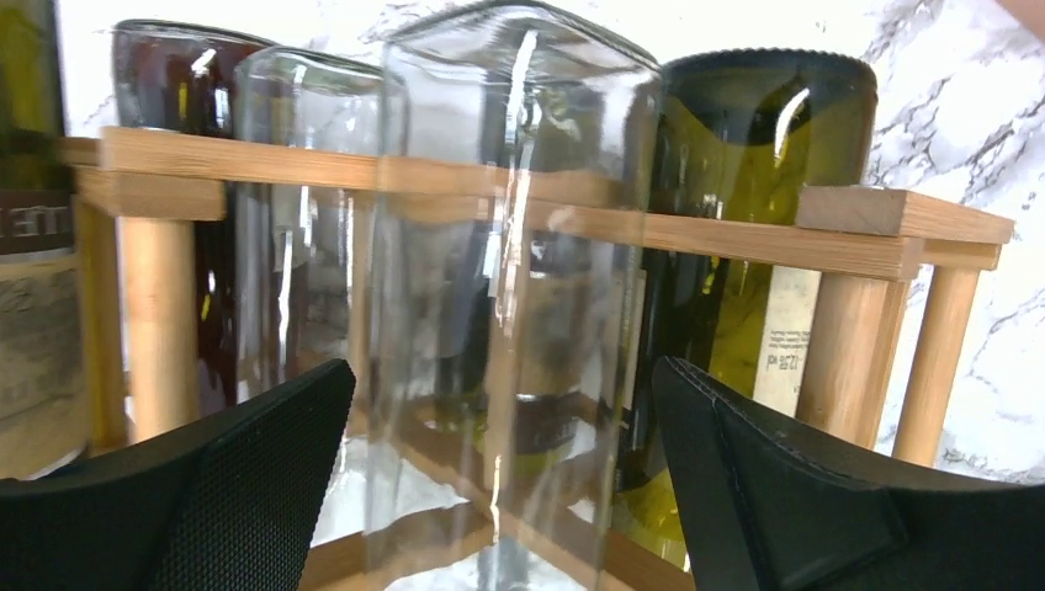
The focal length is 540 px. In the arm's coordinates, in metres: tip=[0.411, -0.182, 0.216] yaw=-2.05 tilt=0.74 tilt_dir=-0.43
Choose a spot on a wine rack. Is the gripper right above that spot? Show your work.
Wine rack: at (869, 233)
Spot straight below the gripper: (526, 291)
Error right in the image ≈ 0.075 m
Error up in the image ≈ 0.038 m
Image right, in the arm's axes = (cos(yaw), sin(yaw)) = (cos(-2.05), sin(-2.05)) = (-0.461, -0.887)
Image up, in the arm's axes = (-sin(yaw), cos(yaw)) = (0.887, -0.461)
Move = error right × image right + error up × image up = 0.075 × (-0.461, -0.887) + 0.038 × (0.887, -0.461) = (-0.001, -0.084) m
Target = tip + move = (0.411, -0.182) + (-0.001, -0.084) = (0.410, -0.266) m
Length of the move = √((-0.001)² + (-0.084)²) = 0.084 m
Lined up (within 0.02 m)? 0.084 ≥ 0.02, so no
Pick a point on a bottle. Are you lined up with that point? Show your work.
Bottle: at (767, 116)
Spot straight below the gripper: (526, 291)
Error right in the image ≈ 0.077 m
Error up in the image ≈ 0.073 m
Image right, in the arm's axes = (cos(yaw), sin(yaw)) = (cos(-2.05), sin(-2.05)) = (-0.461, -0.887)
Image up, in the arm's axes = (-sin(yaw), cos(yaw)) = (0.887, -0.461)
Move = error right × image right + error up × image up = 0.077 × (-0.461, -0.887) + 0.073 × (0.887, -0.461) = (0.029, -0.102) m
Target = tip + move = (0.411, -0.182) + (0.029, -0.102) = (0.440, -0.284) m
Length of the move = √(0.029² + (-0.102)²) = 0.106 m
Lined up (within 0.02 m)? 0.106 ≥ 0.02, so no
